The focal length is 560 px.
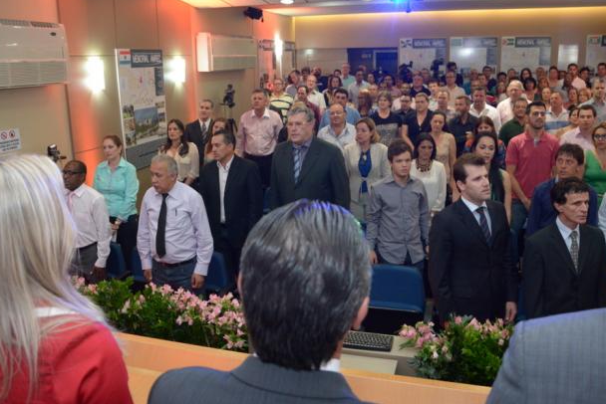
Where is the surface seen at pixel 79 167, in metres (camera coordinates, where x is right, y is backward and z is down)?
(-1.73, -4.27, -0.27)

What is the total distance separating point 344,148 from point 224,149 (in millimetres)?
1493

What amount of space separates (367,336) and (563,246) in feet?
4.48

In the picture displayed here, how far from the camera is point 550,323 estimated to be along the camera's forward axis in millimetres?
996

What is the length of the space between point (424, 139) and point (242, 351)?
317 cm

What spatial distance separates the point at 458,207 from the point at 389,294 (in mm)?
881

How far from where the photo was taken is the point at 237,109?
11.2m

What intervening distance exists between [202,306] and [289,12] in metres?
11.2

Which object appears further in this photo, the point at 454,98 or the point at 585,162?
the point at 454,98

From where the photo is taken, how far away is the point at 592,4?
460 inches

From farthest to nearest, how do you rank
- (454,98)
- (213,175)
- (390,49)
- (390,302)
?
(390,49) > (454,98) > (213,175) > (390,302)

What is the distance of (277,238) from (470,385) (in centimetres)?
152

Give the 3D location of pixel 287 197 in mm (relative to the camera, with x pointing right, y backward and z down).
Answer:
(-129, -4612, -38)

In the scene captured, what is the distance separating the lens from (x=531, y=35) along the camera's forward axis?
13414 mm

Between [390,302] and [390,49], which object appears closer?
[390,302]

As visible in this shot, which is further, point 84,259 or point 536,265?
point 84,259

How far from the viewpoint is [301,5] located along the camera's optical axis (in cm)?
1032

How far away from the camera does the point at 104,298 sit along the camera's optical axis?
9.20 feet

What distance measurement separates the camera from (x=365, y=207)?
5.44 meters

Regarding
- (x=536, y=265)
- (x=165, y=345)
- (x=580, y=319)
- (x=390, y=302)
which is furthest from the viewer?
(x=390, y=302)

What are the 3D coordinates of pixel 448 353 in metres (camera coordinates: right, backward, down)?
(0.59, -2.29, 0.62)

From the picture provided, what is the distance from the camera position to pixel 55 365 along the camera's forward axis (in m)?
1.06

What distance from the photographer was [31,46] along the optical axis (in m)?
5.06
